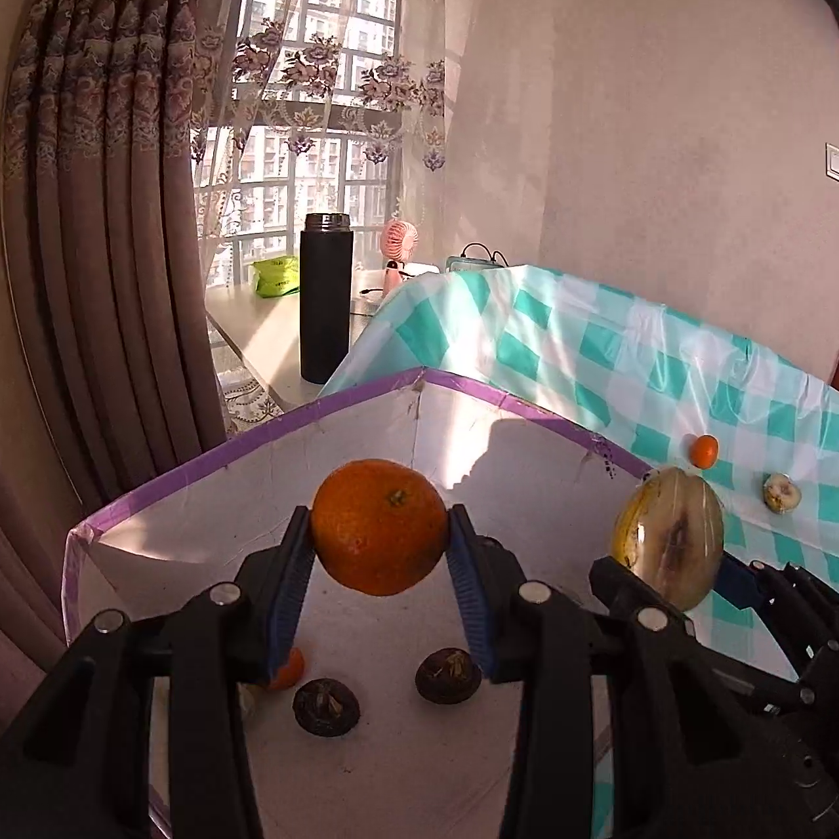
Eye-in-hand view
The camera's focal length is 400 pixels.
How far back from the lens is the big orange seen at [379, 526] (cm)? about 10.5 centimeters
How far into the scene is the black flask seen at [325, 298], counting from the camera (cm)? about 47.7 centimeters
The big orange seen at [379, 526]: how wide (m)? about 0.039 meters
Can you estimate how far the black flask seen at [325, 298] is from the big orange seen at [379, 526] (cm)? about 41.6 centimeters
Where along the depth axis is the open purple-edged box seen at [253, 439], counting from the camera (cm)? about 26.1 centimeters
